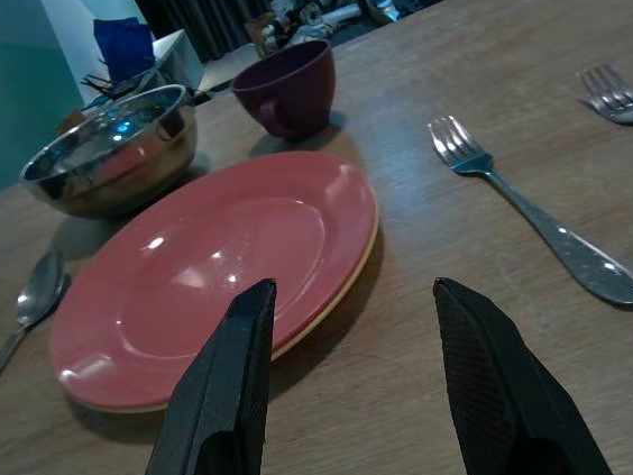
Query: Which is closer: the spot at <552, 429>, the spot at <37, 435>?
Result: The spot at <552, 429>
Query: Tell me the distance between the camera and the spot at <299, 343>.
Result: 21.6 cm
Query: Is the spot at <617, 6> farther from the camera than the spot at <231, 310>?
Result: Yes
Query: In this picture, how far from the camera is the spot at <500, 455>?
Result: 7.3 cm
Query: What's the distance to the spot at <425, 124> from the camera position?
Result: 35.1 cm
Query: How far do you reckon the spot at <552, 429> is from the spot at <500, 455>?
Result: 0.9 cm
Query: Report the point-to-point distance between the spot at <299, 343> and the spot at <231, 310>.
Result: 13.1 cm
